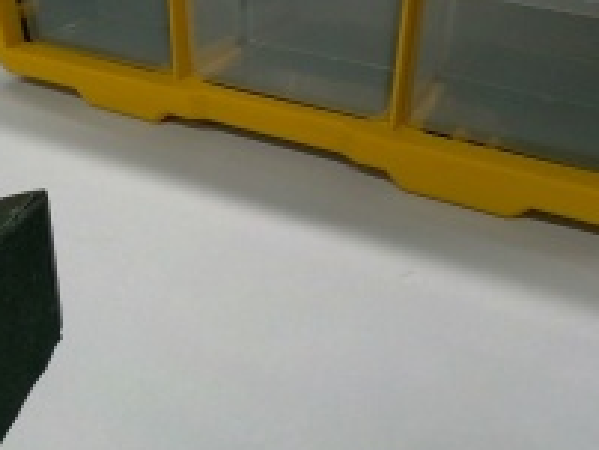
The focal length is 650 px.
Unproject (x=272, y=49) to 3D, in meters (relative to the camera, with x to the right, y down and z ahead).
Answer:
(-0.013, -0.086, 0.310)

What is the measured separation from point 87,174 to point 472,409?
20.2 cm

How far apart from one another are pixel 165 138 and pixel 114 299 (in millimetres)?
125

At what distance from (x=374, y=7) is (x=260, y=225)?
0.346ft

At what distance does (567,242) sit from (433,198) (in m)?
0.06

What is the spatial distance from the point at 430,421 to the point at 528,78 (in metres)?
0.15

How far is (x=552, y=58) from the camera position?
254 mm

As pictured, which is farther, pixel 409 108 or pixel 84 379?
pixel 409 108

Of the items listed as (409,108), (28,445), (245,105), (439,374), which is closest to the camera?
(28,445)

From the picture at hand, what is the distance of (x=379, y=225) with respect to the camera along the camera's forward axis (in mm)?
274

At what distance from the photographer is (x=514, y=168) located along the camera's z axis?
269 mm

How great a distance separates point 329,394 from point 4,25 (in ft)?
0.99

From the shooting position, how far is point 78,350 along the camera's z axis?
21.2 cm

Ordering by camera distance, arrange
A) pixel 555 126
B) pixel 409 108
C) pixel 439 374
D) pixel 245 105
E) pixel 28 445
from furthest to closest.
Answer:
pixel 245 105, pixel 409 108, pixel 555 126, pixel 439 374, pixel 28 445

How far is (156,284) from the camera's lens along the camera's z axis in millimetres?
239

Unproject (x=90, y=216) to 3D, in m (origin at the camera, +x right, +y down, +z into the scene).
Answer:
(-0.090, -0.004, 0.276)

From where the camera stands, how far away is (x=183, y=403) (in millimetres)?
196

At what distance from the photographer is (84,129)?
34.3cm

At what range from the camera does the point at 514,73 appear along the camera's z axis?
10.42 inches

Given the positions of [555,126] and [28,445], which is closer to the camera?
[28,445]

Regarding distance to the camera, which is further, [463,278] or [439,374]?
[463,278]

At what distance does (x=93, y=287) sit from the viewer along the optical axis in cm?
23.8

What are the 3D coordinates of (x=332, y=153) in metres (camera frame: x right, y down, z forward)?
(0.016, -0.036, 0.322)
